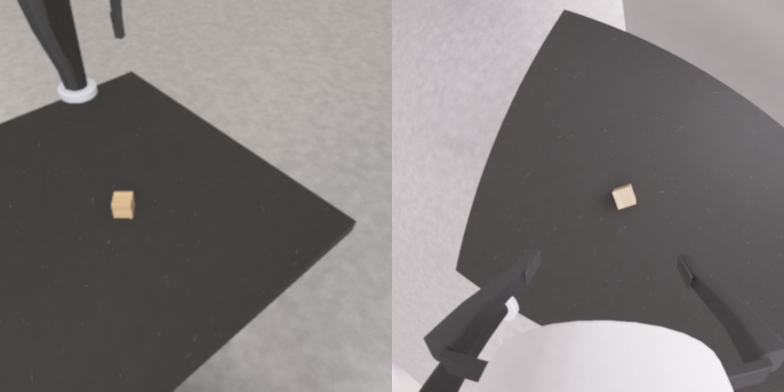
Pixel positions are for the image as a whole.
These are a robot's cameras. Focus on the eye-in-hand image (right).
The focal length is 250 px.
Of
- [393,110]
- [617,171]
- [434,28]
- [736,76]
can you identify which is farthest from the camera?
[393,110]

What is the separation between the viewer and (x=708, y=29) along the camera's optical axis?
541 mm

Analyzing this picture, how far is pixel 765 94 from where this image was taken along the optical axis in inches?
26.35

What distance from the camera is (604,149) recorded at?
442mm

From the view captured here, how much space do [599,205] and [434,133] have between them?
1.60m

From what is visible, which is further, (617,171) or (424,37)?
(424,37)

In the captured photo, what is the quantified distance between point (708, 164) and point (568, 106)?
11.04 inches

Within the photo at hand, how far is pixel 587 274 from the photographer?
499mm

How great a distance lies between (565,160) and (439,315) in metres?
2.33

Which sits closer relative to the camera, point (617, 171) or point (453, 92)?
point (617, 171)

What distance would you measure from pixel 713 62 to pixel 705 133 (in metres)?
0.54

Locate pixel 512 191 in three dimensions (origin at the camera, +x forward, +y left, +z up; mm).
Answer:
(495, 156, 10)

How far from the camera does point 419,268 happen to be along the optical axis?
1.80 meters

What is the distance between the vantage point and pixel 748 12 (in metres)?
0.36

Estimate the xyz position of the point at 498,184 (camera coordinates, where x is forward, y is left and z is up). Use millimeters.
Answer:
(499, 190, 24)

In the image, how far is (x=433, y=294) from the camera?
72.03 inches

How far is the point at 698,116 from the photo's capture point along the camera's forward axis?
0.40 meters

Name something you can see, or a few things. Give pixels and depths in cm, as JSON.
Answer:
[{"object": "block", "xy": [624, 196], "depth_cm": 41.9}]
